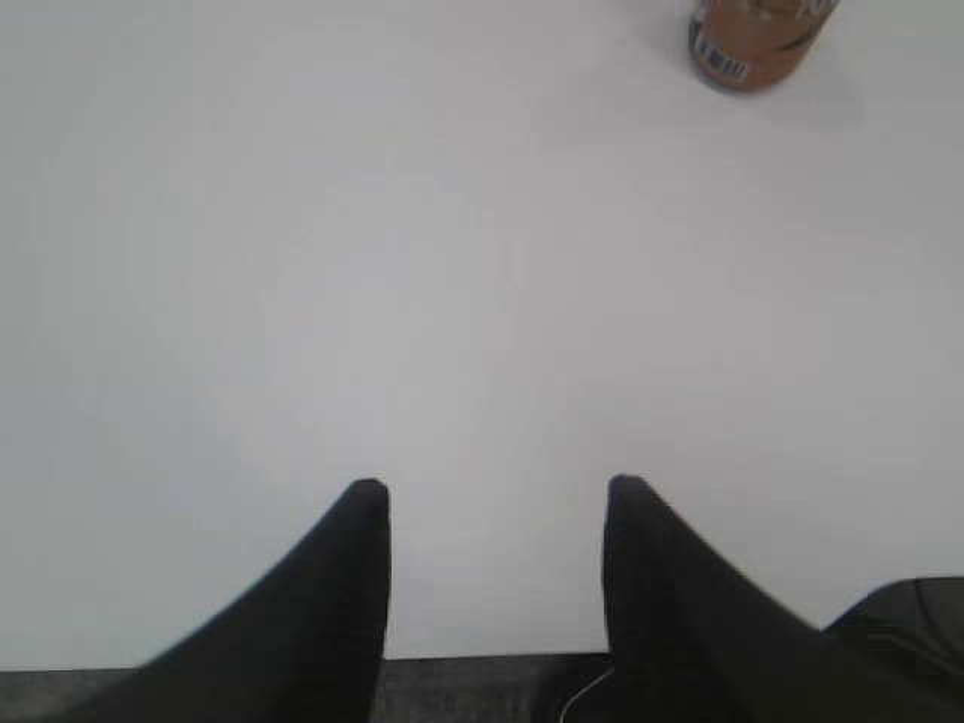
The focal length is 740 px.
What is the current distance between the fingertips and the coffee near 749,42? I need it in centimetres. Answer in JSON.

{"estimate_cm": 28.3}

